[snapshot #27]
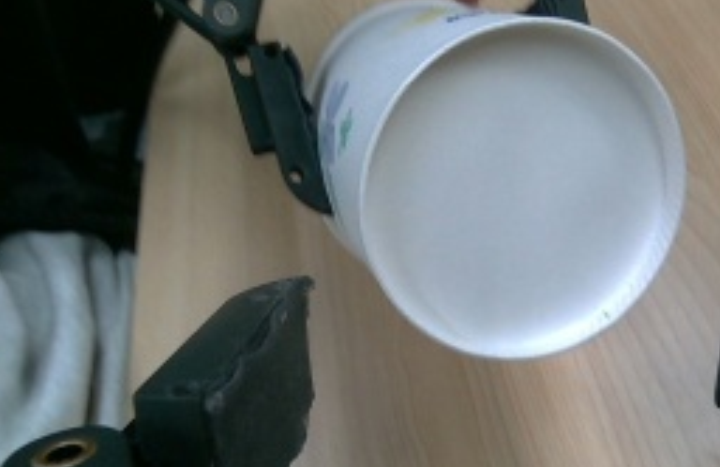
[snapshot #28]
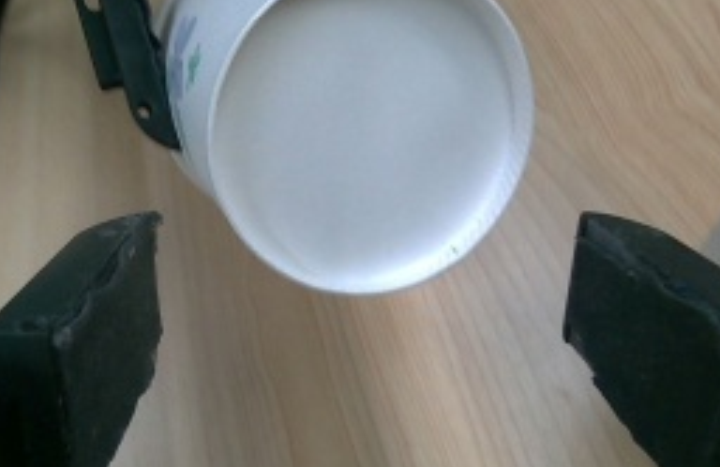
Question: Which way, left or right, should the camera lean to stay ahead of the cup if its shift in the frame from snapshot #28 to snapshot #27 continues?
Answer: right

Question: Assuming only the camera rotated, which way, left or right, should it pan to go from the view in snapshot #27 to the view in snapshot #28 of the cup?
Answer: right

